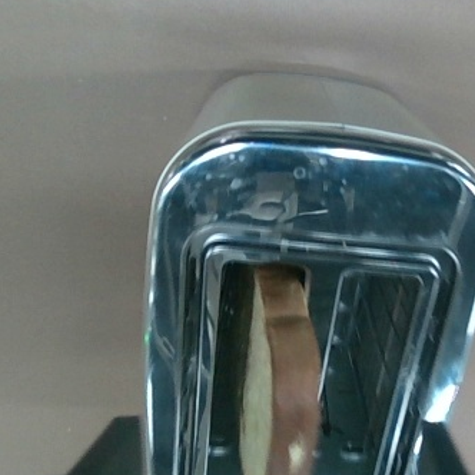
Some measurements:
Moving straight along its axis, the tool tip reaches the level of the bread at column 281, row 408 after 0.042 m.
